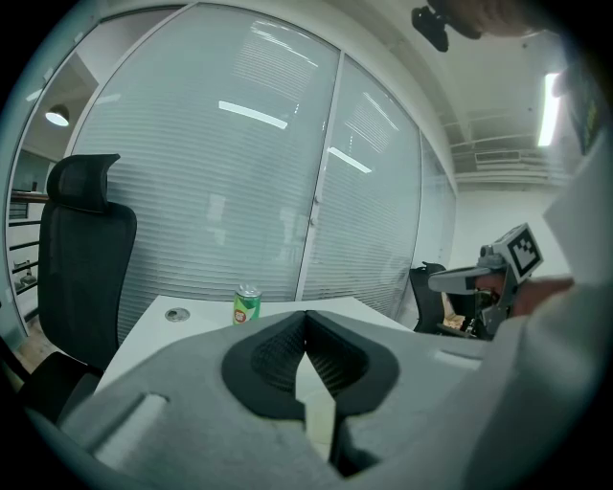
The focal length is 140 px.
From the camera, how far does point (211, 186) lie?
0.418 m

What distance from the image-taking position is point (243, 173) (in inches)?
18.17

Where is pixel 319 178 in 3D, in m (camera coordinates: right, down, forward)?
(0.051, -0.278, 0.586)

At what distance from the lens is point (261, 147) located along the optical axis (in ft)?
1.550

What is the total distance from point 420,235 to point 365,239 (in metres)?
0.858

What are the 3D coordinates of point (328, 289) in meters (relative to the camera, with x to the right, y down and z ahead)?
(0.103, 0.233, 0.701)

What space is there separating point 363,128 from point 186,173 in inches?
36.21

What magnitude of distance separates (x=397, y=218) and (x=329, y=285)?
70.6 centimetres

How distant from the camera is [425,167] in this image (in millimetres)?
1181

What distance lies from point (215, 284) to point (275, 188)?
1.393ft

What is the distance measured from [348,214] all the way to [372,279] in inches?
18.59

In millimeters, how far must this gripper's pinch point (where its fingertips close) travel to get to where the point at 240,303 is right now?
263

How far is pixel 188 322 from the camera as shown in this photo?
27.5 cm

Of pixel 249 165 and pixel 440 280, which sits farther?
pixel 249 165

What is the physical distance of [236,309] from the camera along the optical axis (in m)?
0.305

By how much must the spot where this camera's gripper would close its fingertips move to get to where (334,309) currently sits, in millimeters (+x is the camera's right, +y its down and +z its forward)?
(101, 213, 431)

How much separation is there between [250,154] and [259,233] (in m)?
0.298

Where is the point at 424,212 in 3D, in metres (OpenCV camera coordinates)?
(1.183, -0.306, 1.208)

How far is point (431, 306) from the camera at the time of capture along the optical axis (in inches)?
38.58

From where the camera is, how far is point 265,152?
48.4 centimetres

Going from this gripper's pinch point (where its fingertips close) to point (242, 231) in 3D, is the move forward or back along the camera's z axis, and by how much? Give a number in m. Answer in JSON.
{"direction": "forward", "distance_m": 0.381}

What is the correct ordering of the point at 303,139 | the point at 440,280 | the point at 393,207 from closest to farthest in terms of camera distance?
the point at 440,280
the point at 303,139
the point at 393,207

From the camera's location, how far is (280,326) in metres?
0.072

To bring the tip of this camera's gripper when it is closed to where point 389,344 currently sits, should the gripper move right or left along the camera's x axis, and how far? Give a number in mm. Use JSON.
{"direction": "right", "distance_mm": 29}

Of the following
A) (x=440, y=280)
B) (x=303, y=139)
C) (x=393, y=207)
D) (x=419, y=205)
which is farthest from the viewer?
(x=419, y=205)

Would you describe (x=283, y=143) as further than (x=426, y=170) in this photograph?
No
